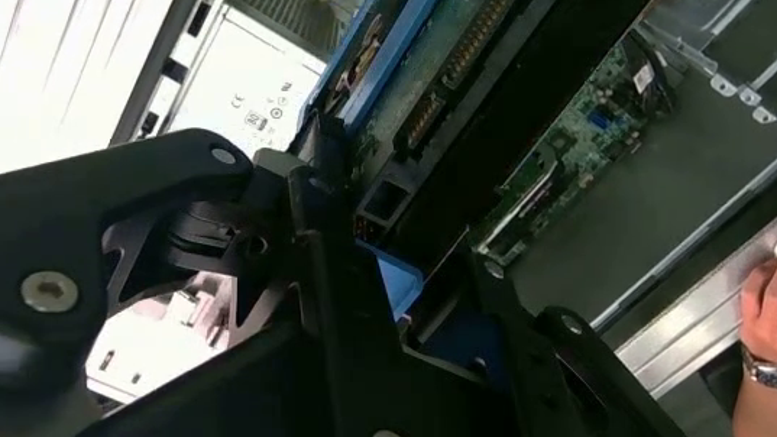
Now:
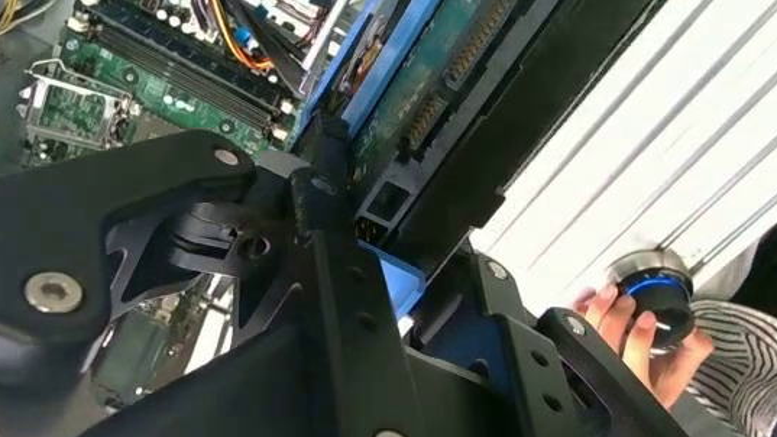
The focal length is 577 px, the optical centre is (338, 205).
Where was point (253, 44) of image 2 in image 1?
hidden
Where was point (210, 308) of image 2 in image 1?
hidden
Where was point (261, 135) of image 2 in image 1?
hidden
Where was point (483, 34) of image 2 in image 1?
moved
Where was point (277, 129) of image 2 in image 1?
hidden
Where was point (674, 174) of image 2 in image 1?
out of view
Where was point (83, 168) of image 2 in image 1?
on the gripper
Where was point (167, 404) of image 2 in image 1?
on the gripper
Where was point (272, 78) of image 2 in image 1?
hidden
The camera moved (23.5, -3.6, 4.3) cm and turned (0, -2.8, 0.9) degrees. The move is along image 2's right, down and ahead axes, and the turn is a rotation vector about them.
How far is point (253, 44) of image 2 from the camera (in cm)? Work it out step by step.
Match in image 1: hidden, so can't triangulate
Depth by eye: about 34.9 cm
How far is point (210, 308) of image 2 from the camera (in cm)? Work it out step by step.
Match in image 1: hidden, so can't triangulate
Depth by eye: about 50.3 cm
